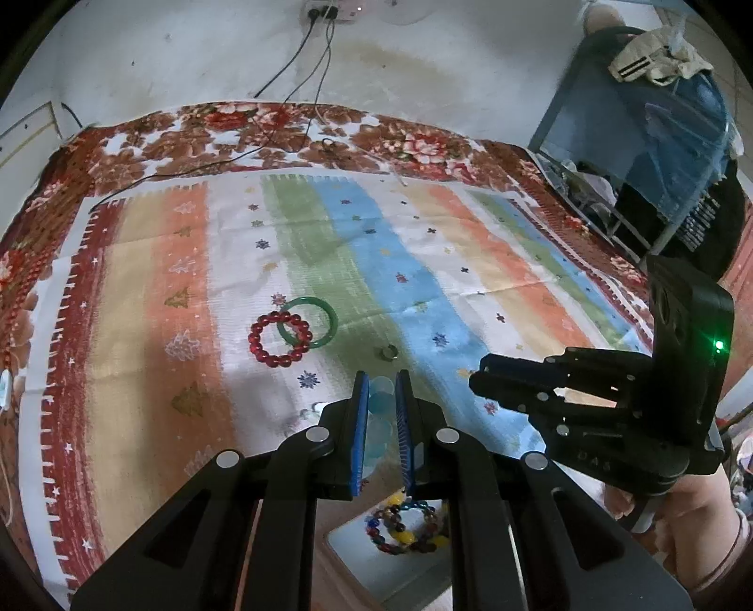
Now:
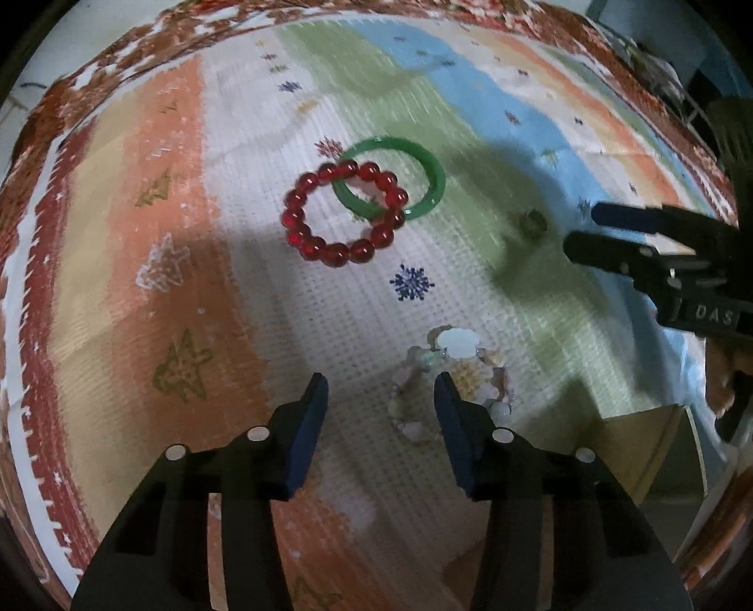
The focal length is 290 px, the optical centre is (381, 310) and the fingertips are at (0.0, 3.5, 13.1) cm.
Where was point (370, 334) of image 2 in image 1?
[284, 401]
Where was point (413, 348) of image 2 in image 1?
[303, 409]
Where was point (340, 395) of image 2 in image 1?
[266, 425]
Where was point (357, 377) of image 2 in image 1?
[275, 419]
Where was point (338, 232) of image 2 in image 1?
[276, 350]
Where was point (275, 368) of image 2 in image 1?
[237, 407]
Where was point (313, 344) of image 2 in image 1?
[257, 401]
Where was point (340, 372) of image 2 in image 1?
[267, 415]
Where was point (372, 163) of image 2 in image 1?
[298, 315]
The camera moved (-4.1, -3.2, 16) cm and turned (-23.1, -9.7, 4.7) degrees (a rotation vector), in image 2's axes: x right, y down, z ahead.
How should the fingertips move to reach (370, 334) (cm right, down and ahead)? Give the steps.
Same point in image 1: (284, 401)
Lens distortion: too large to triangulate
Depth ≈ 14.3 cm
Right of the camera = (x − centre x) × depth / focal length = (370 − 381) × 14.3 / 290 = -0.5 cm
Down from the camera = (y − centre y) × depth / focal length = (334 − 310) × 14.3 / 290 = 1.2 cm
Offset = (right, down, depth) − fingertips = (-0.5, 1.2, 14.3) − (0.0, 3.5, 13.1) = (-0.5, -2.3, 1.2) cm
Between the fingers? no
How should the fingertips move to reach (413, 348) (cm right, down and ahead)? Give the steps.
Same point in image 1: (303, 409)
Lens distortion: too large to triangulate
Depth ≈ 14.3 cm
Right of the camera = (x − centre x) × depth / focal length = (413 − 381) × 14.3 / 290 = 1.6 cm
Down from the camera = (y − centre y) × depth / focal length = (348 − 310) × 14.3 / 290 = 1.9 cm
Offset = (right, down, depth) − fingertips = (1.6, 1.9, 14.3) − (0.0, 3.5, 13.1) = (1.6, -1.6, 1.2) cm
Between the fingers? no
